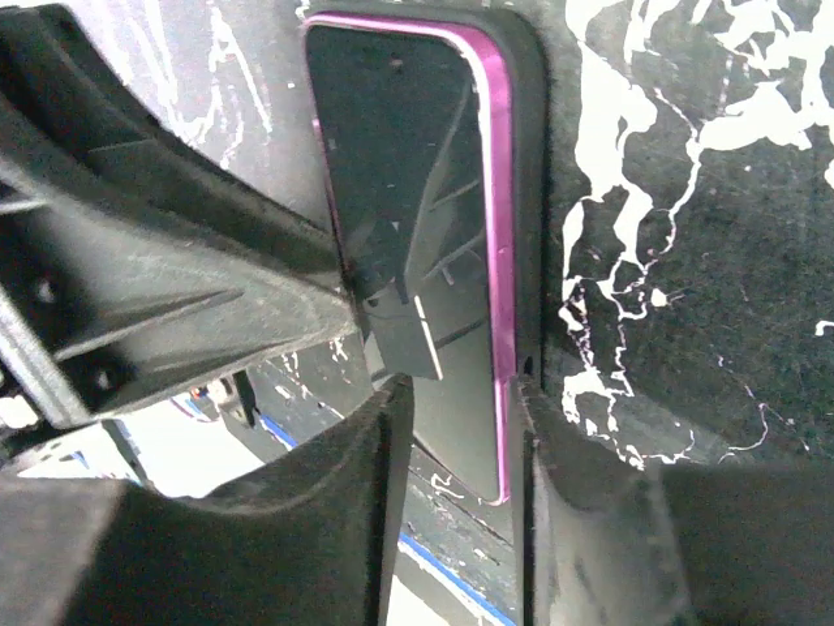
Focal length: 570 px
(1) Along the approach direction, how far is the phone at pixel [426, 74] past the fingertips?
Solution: 3.8 centimetres
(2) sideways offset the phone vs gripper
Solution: left by 0.5 centimetres
